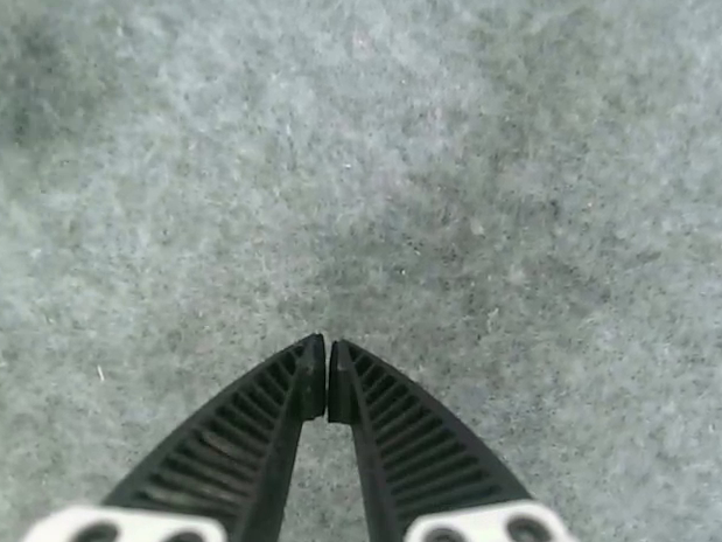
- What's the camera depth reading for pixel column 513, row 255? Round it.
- 15 centimeters
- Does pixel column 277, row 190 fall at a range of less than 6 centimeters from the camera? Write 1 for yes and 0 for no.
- 0
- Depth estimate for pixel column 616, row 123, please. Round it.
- 15 centimeters
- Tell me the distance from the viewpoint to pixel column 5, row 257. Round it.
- 14 centimeters
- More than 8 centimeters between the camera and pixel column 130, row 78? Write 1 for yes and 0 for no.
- 1
